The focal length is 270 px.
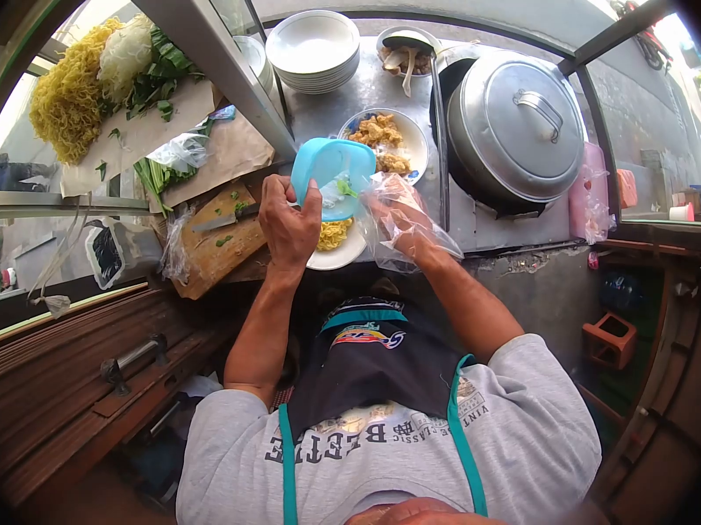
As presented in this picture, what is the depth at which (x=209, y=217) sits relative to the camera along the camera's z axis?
0.52 metres

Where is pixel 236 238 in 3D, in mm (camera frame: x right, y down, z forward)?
(-237, -49, 523)

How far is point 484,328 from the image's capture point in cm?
33.6

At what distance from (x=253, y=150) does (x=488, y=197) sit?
0.51 m

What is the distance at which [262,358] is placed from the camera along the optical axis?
364mm

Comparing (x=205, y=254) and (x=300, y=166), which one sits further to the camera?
(x=205, y=254)

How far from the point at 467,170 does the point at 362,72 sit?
0.33 metres

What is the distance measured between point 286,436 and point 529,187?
0.58 meters

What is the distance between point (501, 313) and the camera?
1.111ft

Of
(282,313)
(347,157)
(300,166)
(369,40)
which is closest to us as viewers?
(300,166)

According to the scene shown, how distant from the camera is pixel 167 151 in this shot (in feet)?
1.41

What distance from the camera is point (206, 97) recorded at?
0.23 m

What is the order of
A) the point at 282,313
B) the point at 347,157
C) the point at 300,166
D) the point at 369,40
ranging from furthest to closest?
the point at 369,40
the point at 347,157
the point at 282,313
the point at 300,166

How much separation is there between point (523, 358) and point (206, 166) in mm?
666

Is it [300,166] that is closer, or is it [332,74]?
[300,166]

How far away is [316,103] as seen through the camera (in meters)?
0.52

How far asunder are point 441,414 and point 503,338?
0.564ft

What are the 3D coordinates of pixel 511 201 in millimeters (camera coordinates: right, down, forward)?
(372, -138, 531)

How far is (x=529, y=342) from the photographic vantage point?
0.30m

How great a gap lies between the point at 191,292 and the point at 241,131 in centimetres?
37.1

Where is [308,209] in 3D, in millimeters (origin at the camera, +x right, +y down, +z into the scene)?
(-53, -67, 334)

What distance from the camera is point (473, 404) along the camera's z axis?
0.21 m

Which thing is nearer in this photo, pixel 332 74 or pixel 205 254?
pixel 332 74
